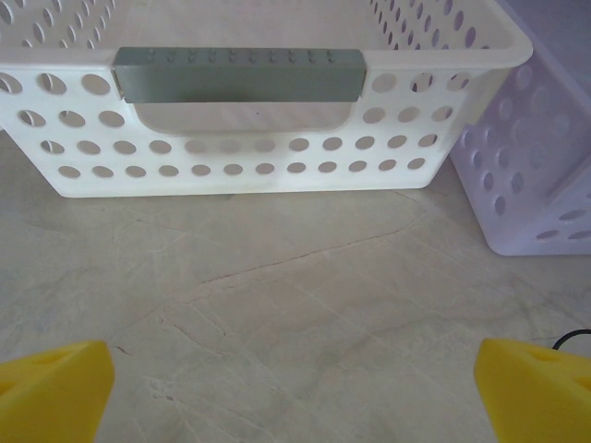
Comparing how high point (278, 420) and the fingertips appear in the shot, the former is lower.
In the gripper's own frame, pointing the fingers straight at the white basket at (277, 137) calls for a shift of 0.006 meters to the left and 0.038 meters up.
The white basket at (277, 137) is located 0.091 meters from the end effector's fingertips.
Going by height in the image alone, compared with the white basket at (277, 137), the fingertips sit lower.
